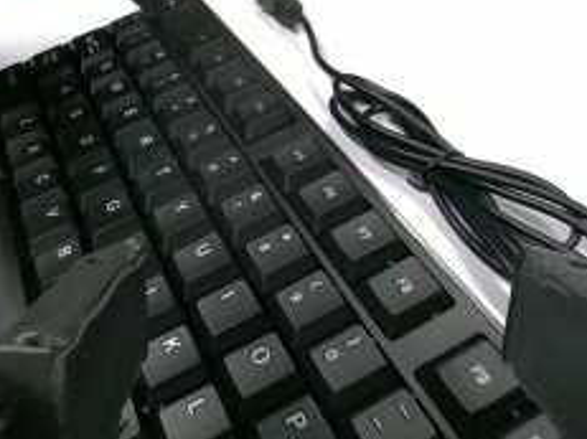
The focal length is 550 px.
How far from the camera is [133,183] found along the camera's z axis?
0.599 feet

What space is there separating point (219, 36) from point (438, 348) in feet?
0.514

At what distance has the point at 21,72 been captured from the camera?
0.235 metres

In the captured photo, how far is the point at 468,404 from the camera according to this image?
0.116m

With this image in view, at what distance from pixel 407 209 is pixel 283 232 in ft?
0.162

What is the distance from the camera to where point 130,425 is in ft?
0.414

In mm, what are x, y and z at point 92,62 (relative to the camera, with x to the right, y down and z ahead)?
(-85, -66, 232)

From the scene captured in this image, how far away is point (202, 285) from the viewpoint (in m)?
0.150

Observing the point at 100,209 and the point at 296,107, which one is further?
the point at 296,107

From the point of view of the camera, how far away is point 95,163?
0.618 feet

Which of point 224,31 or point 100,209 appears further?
point 224,31

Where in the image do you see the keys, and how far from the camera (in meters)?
[263,361], 0.131 meters

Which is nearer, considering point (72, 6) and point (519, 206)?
point (519, 206)

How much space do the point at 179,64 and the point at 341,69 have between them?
0.068 meters

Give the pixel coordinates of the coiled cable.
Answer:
(463, 171)

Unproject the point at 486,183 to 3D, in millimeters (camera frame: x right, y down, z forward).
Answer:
(59, -11, 173)

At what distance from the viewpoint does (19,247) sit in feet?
0.566

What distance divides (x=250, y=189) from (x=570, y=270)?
10.3 centimetres

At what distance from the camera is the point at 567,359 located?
0.258 feet
